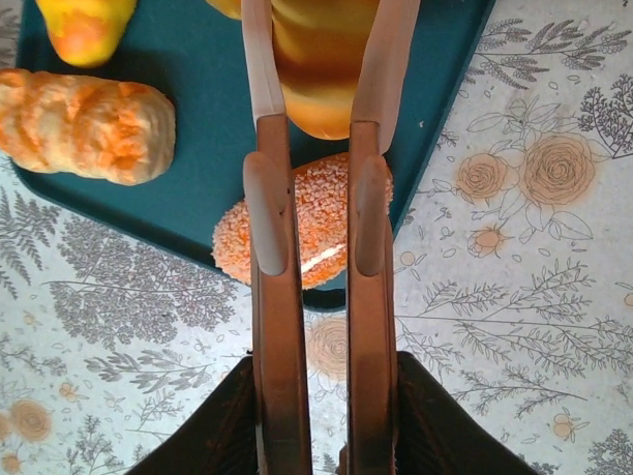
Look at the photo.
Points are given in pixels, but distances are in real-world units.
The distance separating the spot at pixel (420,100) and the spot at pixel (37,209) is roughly 0.282 meters.
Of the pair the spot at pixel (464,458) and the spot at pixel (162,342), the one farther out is the spot at pixel (162,342).
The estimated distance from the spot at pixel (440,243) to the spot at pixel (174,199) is 0.175 meters.
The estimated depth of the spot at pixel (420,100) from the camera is 0.229 meters.
